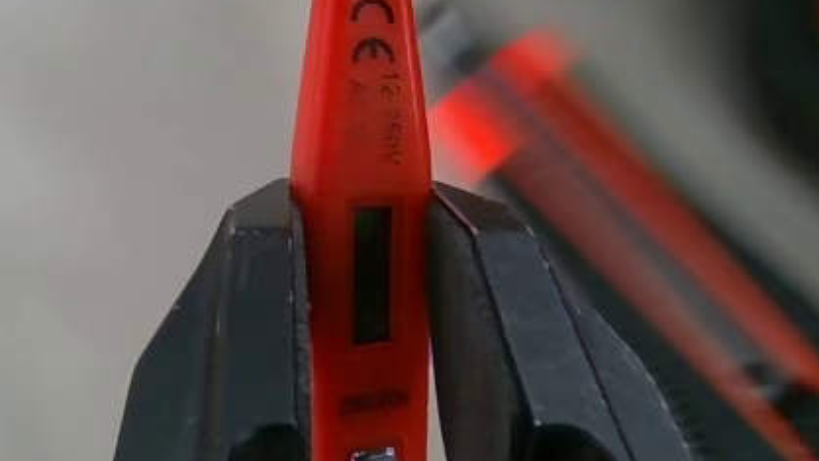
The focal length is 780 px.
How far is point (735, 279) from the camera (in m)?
0.144
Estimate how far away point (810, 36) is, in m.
0.145
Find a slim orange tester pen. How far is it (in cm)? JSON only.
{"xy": [359, 85], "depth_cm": 8.6}
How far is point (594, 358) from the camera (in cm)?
6.6
